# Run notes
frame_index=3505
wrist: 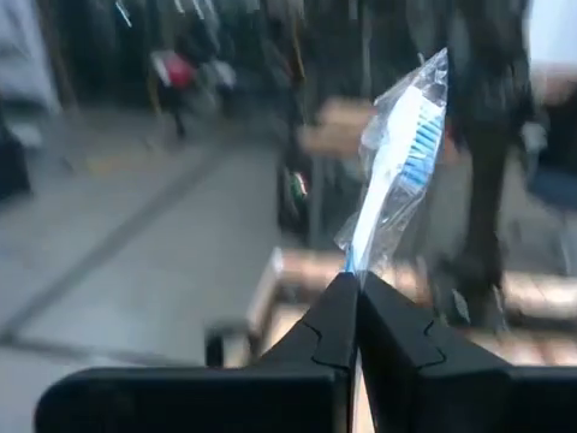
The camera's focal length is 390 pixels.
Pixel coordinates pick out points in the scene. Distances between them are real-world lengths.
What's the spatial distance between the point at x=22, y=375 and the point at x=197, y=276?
Estimated: 0.89m.
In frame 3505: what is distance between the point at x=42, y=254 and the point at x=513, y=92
I get 2.68m.
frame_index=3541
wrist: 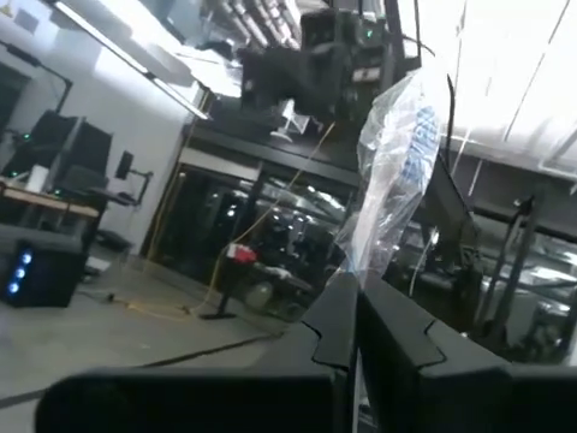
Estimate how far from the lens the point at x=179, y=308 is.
Its depth is about 4.35m.
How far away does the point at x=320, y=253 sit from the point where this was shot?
Close to 4.79m.
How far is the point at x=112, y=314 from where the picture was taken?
Somewhere near 3.58m.
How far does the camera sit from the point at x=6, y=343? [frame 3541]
Approximately 2.50m.
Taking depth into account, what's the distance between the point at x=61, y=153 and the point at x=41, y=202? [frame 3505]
Around 1.20m.
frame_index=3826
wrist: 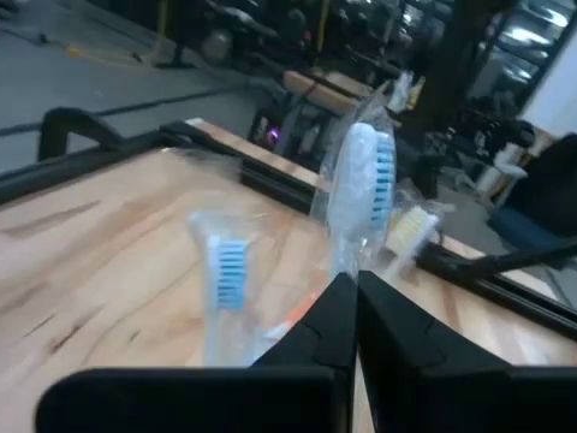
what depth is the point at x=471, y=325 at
It's about 0.48m away.
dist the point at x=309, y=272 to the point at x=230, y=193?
About 0.18m, straight-line.
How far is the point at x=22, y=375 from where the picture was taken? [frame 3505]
I'd say 1.65m.
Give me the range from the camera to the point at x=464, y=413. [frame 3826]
I'd estimate 0.04m.
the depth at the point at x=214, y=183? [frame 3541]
5.26m.
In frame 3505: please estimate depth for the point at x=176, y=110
The depth is 4.65m.
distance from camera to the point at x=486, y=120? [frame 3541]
Roughly 3.81m.
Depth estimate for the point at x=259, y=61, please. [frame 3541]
Estimated at 0.35m.
